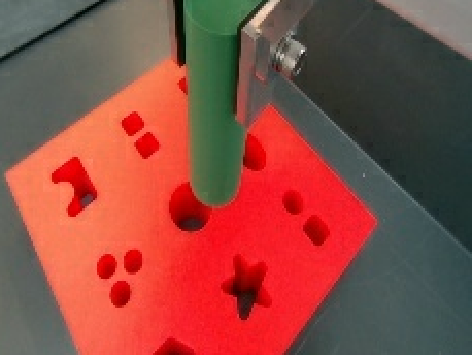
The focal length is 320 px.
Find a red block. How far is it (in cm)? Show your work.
Position in the image: (141, 275)
Edge pixels: (69, 328), (316, 153)
Span in pixels = sqrt((316 - 69)^2 + (328 - 153)^2) = 303 px
Physical span ≈ 23.0 cm
Depth = focal length * physical span / span in pixels = 320 * 23.0 / 303 = 24.3 cm
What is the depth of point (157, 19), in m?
0.446
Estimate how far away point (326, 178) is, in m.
0.286
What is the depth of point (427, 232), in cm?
31.9
